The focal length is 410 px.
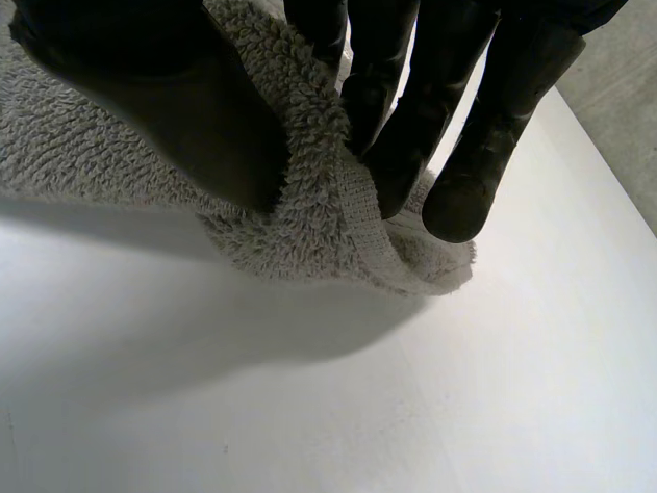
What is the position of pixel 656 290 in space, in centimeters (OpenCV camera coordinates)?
(38.9, 5.2, 48.6)

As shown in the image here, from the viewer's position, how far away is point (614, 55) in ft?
1.900

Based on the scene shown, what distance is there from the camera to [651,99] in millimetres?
553

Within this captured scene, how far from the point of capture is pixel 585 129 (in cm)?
61.6

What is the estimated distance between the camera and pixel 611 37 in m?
0.579

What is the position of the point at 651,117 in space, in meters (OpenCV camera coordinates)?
(0.438, -0.176, 0.555)

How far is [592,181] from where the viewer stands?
539 millimetres

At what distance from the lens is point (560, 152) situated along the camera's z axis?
20.82 inches

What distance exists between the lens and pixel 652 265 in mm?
514

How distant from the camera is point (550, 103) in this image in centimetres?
58.9

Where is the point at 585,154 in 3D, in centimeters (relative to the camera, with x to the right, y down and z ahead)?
(35.7, -12.8, 56.7)

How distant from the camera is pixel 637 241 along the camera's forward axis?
0.522 m
